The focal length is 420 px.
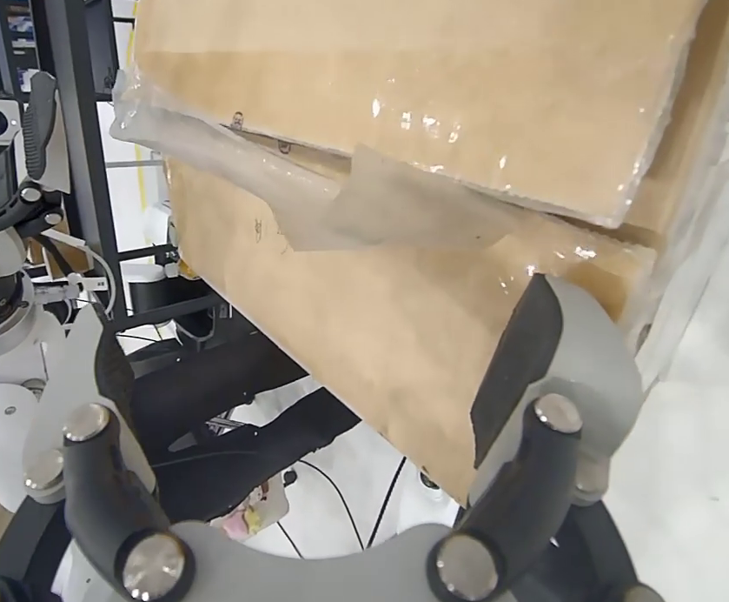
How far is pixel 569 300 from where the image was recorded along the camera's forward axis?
0.296 feet

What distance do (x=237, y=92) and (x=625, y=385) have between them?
0.627 ft

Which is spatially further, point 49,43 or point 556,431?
point 49,43

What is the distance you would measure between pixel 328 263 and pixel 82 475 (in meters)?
0.141

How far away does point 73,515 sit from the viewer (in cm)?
6.3

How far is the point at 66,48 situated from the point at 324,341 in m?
0.664

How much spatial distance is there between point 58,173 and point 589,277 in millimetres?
222

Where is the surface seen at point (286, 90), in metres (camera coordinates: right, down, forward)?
(-0.033, -0.083, 0.161)

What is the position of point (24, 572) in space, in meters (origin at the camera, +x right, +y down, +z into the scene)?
(-0.054, 0.044, 0.065)

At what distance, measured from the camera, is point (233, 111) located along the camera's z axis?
7.65 inches

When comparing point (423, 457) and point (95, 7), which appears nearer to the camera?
point (423, 457)

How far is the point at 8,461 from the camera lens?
29.6cm

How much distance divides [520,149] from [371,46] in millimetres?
59

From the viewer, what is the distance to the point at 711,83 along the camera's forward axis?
0.284ft

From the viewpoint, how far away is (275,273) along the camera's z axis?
233mm

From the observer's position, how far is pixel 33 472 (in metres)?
0.071

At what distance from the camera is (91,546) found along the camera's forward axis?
0.061m

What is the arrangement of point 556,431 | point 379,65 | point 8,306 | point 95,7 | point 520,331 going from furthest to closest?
point 95,7, point 8,306, point 379,65, point 520,331, point 556,431

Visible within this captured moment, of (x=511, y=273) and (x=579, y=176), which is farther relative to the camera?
(x=511, y=273)

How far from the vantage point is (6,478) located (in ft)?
0.995

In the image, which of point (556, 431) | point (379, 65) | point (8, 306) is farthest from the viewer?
point (8, 306)

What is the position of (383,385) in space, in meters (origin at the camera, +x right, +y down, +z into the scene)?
(0.006, 0.038, 0.189)

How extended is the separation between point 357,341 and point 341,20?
0.129 meters
